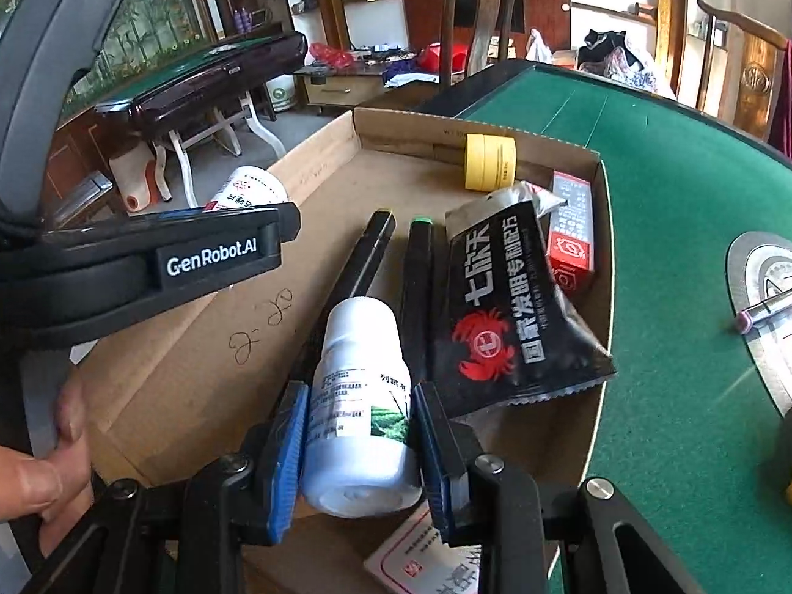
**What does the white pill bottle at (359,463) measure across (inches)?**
The true width of the white pill bottle at (359,463) is 1.1 inches.

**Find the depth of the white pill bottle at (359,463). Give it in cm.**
The white pill bottle at (359,463) has a depth from the camera of 8.9 centimeters.

